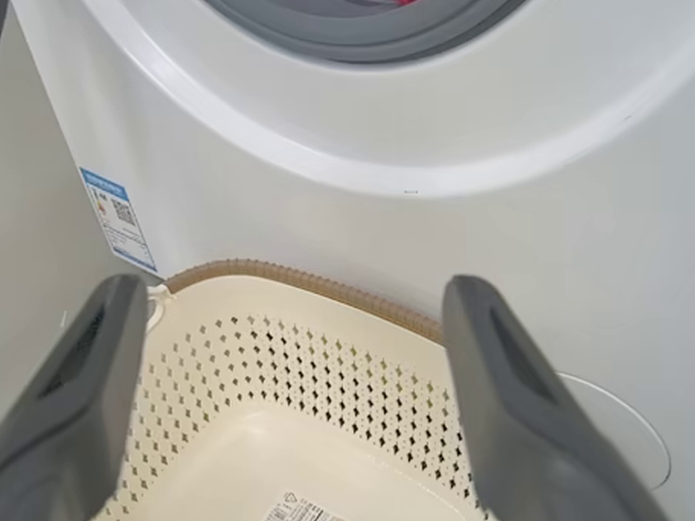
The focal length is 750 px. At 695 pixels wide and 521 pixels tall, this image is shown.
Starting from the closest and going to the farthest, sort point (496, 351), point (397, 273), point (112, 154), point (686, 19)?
1. point (496, 351)
2. point (686, 19)
3. point (397, 273)
4. point (112, 154)

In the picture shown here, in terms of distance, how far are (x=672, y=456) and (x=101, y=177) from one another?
19.86 inches

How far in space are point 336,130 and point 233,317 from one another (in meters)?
0.19

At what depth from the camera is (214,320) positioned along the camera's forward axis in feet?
1.90

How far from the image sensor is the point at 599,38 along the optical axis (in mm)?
344

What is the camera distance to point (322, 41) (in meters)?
0.44

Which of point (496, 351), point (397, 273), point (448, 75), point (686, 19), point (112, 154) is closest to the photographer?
point (496, 351)

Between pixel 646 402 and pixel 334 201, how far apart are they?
22.0 centimetres

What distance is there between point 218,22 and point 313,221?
14.9 centimetres

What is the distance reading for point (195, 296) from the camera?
1.841ft

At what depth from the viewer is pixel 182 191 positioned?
600 mm

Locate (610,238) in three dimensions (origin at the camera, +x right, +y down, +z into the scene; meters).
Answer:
(0.129, -0.011, 0.387)

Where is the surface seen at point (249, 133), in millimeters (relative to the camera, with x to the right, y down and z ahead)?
(-70, -88, 516)

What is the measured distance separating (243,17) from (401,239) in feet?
0.57

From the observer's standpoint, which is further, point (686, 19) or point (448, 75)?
point (448, 75)

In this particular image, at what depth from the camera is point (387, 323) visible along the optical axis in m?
0.52

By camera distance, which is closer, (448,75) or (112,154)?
(448,75)

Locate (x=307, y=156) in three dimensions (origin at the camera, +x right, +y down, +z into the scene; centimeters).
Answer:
(-2.9, -6.9, 49.8)

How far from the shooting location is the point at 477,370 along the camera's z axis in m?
0.09

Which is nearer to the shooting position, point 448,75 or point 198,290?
point 448,75

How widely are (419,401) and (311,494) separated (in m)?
0.12

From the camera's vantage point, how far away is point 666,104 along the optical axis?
32.5 cm

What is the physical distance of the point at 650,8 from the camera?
321mm
